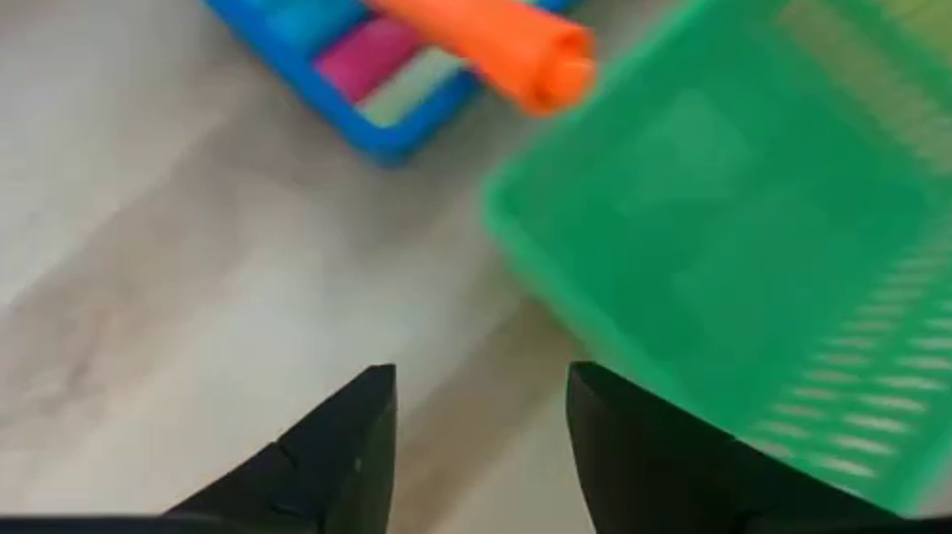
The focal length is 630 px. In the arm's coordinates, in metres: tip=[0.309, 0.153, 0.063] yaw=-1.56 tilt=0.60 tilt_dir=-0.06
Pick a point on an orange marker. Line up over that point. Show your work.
Orange marker: at (527, 48)
Spot straight below the gripper: (454, 414)
Offset right in the image ≈ 0.009 m
Offset up in the image ≈ 0.066 m
Image right, in the arm's axes = (cos(yaw), sin(yaw)) = (cos(-1.56), sin(-1.56)) = (0.011, -1.000)
Image up, in the arm's axes = (-sin(yaw), cos(yaw)) = (1.000, 0.011)
Move = offset right × image right + offset up × image up = 0.009 × (0.011, -1.000) + 0.066 × (1.000, 0.011) = (0.066, -0.008) m
New position = tip + move = (0.309, 0.153) + (0.066, -0.008) = (0.375, 0.145) m
Length of the move = √(0.066² + (-0.008)²) = 0.066 m
Lined up already (within 0.02 m)? 0.066 ≥ 0.02, so no
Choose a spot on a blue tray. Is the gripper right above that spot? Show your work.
Blue tray: at (454, 91)
Spot straight below the gripper: (454, 414)
Offset right in the image ≈ -0.003 m
Offset up in the image ≈ 0.078 m
Image right, in the arm's axes = (cos(yaw), sin(yaw)) = (cos(-1.56), sin(-1.56)) = (0.011, -1.000)
Image up, in the arm's axes = (-sin(yaw), cos(yaw)) = (1.000, 0.011)
Move = offset right × image right + offset up × image up = -0.003 × (0.011, -1.000) + 0.078 × (1.000, 0.011) = (0.078, 0.004) m
New position = tip + move = (0.309, 0.153) + (0.078, 0.004) = (0.387, 0.157) m
Length of the move = √(0.078² + 0.004²) = 0.078 m
Lined up (within 0.02 m)? 0.078 ≥ 0.02, so no
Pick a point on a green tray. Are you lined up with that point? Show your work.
Green tray: at (766, 219)
Spot straight below the gripper: (454, 414)
Offset right in the image ≈ 0.103 m
Offset up in the image ≈ 0.062 m
Image right, in the arm's axes = (cos(yaw), sin(yaw)) = (cos(-1.56), sin(-1.56)) = (0.011, -1.000)
Image up, in the arm's axes = (-sin(yaw), cos(yaw)) = (1.000, 0.011)
Move = offset right × image right + offset up × image up = 0.103 × (0.011, -1.000) + 0.062 × (1.000, 0.011) = (0.063, -0.102) m
New position = tip + move = (0.309, 0.153) + (0.063, -0.102) = (0.372, 0.051) m
Length of the move = √(0.063² + (-0.102)²) = 0.120 m
Lined up (within 0.02 m)? 0.120 ≥ 0.02, so no
